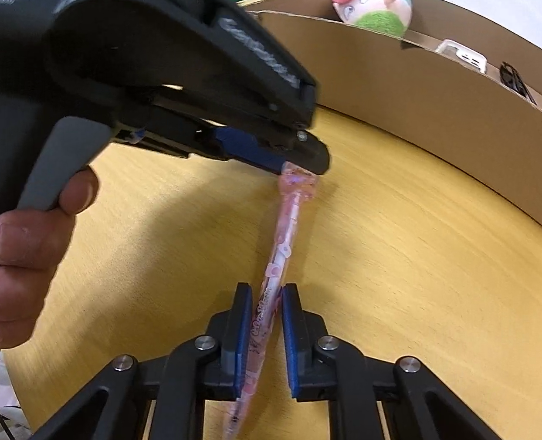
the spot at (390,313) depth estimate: 15 cm.
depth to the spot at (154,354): 14 cm.
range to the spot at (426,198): 19 cm.
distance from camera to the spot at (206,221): 19 cm.
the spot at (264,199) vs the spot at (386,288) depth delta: 5 cm.
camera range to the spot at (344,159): 22 cm.
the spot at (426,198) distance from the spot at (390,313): 10 cm.
